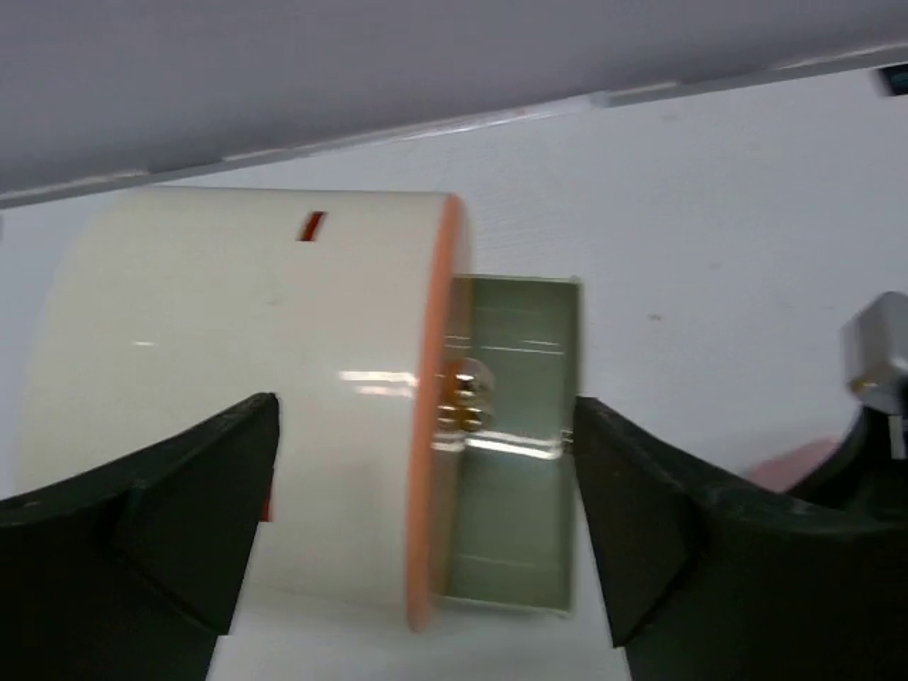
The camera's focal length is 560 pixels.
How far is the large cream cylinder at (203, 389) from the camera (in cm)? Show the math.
Physical span: about 16.7 cm
Edge pixels: (31, 372), (436, 412)
Span in the image = sqrt((436 - 31)^2 + (412 - 372)^2) = 407 px
Distance = focal length * physical span / span in the image = 560 * 16.7 / 407 = 23.0 cm
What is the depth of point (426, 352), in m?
0.21
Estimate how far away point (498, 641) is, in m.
0.41
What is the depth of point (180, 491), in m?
0.10
